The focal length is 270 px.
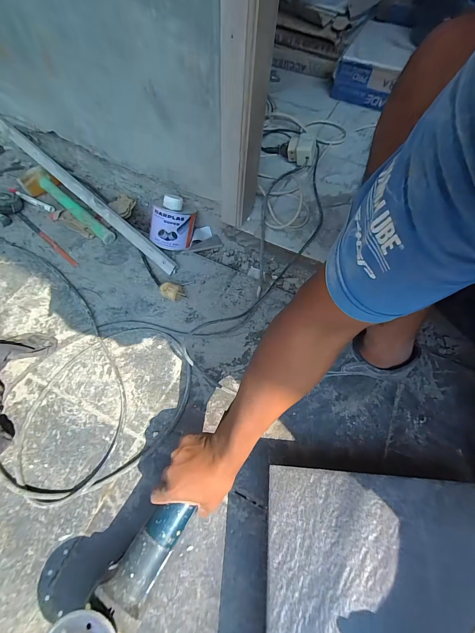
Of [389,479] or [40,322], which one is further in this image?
[40,322]

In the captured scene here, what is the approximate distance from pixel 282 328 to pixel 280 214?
1.517 feet

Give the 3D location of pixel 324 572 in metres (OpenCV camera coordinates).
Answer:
(0.109, 0.320, 0.344)

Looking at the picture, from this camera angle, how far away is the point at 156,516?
1.221 feet

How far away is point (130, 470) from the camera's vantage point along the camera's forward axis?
456 millimetres

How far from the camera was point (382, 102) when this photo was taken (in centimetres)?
92.0

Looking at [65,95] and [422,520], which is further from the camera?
[65,95]

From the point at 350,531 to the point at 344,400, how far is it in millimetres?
209

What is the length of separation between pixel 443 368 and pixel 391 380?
0.126 metres

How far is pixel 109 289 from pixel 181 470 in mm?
423

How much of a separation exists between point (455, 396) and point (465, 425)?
5.4cm

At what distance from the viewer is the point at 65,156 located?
77.6 cm

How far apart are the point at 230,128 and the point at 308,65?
0.886 m

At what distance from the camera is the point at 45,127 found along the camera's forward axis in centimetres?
68.7

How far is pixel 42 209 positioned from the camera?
0.718m

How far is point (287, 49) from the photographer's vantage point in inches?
40.38

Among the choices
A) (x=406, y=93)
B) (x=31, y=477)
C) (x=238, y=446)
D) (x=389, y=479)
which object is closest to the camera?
(x=406, y=93)

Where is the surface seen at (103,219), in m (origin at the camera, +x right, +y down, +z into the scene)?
(-0.331, -0.241, 0.679)

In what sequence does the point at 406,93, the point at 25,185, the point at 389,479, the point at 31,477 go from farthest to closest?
the point at 25,185, the point at 31,477, the point at 389,479, the point at 406,93

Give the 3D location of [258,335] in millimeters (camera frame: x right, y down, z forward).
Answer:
(45, 40, 575)

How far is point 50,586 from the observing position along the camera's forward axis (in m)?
0.388

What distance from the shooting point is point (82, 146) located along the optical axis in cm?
67.5

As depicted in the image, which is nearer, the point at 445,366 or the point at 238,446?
the point at 238,446
